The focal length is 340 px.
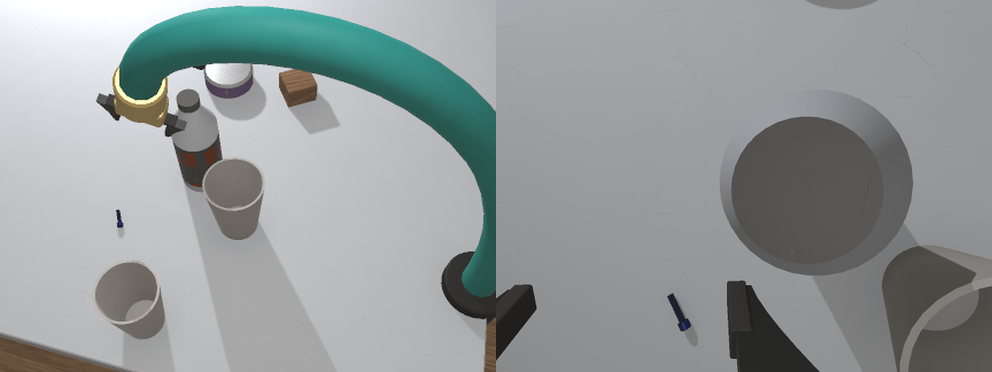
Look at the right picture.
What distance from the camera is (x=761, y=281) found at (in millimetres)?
259

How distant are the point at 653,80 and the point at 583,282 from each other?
183mm

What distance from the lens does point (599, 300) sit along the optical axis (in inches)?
11.36

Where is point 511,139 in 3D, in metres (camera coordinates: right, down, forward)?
(-0.214, -0.043, 0.302)

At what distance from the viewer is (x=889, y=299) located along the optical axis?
0.628ft

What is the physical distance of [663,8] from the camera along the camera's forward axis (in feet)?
0.88

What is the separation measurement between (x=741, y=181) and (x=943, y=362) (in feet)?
0.65

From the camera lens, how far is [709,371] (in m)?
0.27

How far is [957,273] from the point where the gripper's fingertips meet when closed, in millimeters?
128

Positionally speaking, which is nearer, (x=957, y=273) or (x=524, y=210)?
(x=957, y=273)

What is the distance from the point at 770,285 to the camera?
25.8 cm

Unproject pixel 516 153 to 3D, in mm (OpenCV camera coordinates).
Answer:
(-209, -30, 301)

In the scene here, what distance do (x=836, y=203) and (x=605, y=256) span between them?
262 millimetres

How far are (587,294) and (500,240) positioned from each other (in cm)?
10.5

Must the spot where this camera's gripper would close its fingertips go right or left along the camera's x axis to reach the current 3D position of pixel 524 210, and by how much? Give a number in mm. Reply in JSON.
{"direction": "left", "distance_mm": 165}

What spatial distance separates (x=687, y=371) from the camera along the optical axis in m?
0.27

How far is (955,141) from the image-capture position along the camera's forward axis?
23.1cm

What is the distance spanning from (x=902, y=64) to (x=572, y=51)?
25.9 centimetres

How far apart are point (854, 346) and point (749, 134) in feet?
0.66

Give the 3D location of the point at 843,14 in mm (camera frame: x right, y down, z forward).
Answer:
(68, -117, 241)

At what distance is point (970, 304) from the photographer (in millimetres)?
229
